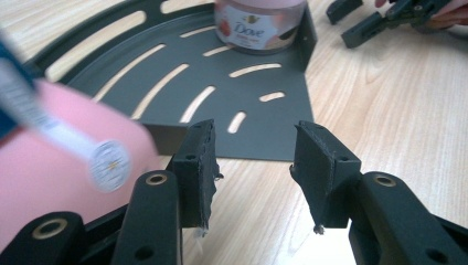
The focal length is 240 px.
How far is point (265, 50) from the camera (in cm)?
24.8
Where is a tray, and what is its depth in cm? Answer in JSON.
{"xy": [276, 118], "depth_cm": 20.7}
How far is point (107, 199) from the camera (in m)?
0.122
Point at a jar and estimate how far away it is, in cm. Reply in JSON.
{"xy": [259, 25], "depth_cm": 22.5}
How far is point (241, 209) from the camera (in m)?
0.162
